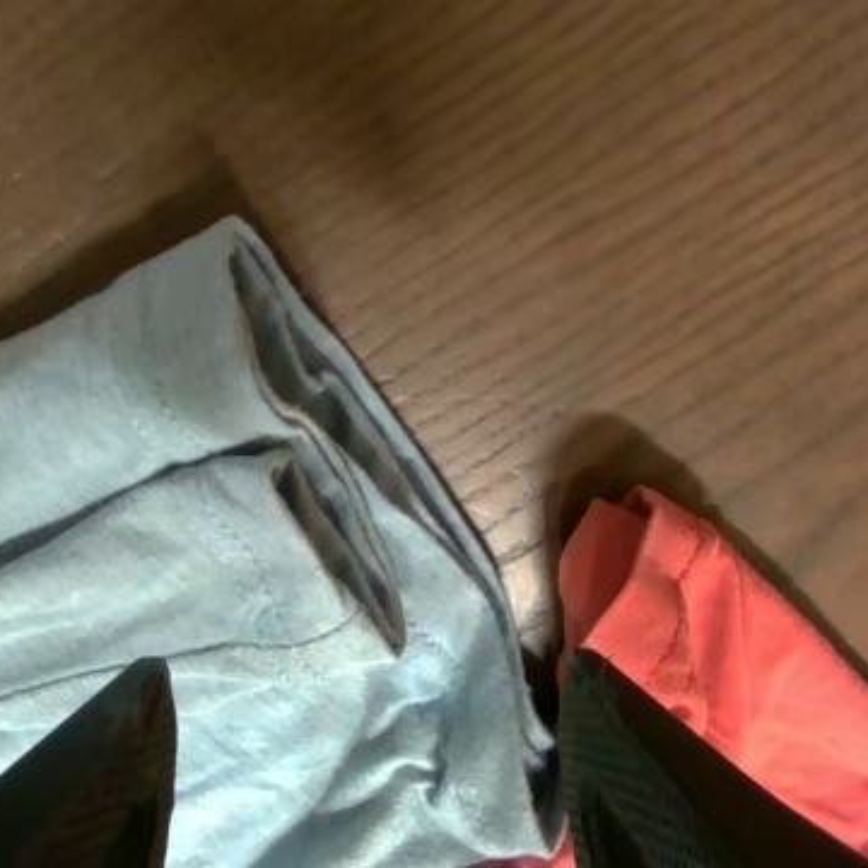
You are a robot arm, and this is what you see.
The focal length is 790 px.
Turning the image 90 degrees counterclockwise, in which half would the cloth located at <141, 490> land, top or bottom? bottom
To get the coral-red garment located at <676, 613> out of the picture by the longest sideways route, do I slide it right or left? left
